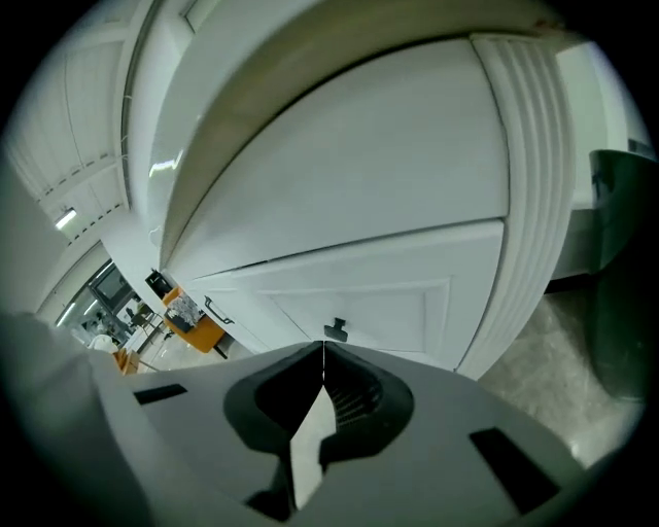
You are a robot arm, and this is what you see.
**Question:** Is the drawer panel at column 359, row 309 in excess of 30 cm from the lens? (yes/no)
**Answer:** no

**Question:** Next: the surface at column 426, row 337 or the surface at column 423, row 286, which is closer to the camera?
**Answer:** That's the surface at column 423, row 286.

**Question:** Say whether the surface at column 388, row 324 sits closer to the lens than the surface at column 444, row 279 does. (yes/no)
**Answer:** no

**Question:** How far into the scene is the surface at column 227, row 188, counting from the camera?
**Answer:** I'd say 10.1 cm.

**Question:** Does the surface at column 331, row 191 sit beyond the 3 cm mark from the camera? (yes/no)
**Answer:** yes

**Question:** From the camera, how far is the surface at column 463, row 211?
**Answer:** Around 5.8 cm.

